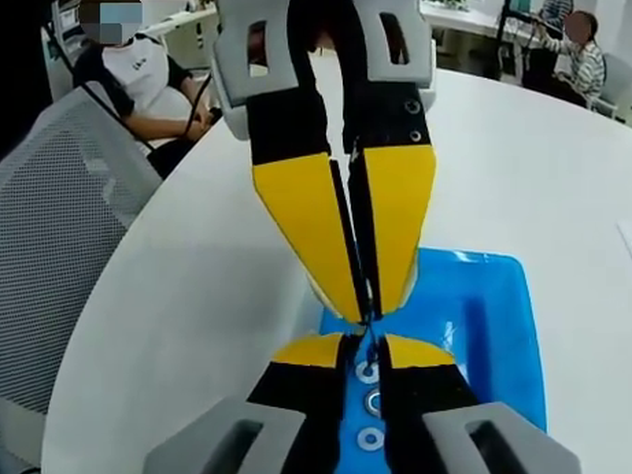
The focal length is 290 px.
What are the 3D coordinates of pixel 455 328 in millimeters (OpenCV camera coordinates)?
(96, 68, 183)

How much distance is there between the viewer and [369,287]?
0.263 feet

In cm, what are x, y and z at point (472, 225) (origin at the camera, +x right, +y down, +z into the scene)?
(14.6, -0.9, 24.3)

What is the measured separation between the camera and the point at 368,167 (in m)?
0.075

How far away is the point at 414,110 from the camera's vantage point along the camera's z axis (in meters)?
0.077

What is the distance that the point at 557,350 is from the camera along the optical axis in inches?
6.08

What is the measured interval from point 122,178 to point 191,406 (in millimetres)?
251

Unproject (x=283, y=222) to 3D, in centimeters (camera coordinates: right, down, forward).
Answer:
(-0.8, -0.4, 7.3)

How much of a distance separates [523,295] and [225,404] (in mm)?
166

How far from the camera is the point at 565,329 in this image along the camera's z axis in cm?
16.3

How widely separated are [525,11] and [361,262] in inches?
71.35

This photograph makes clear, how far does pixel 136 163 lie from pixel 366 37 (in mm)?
312

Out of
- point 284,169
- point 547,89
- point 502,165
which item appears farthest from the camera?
point 547,89

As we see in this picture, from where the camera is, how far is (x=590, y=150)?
12.68 inches

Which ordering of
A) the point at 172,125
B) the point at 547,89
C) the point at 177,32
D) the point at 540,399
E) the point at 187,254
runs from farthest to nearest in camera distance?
the point at 177,32 > the point at 547,89 > the point at 172,125 > the point at 187,254 > the point at 540,399

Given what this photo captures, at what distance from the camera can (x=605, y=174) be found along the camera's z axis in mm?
278

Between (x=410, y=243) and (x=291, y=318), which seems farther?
(x=291, y=318)

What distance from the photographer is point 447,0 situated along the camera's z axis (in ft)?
6.153

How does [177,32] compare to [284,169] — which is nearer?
[284,169]

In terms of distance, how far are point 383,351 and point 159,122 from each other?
0.852m

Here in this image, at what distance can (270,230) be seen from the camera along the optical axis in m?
0.257

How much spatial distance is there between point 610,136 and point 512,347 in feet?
2.108

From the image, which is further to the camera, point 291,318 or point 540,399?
point 291,318
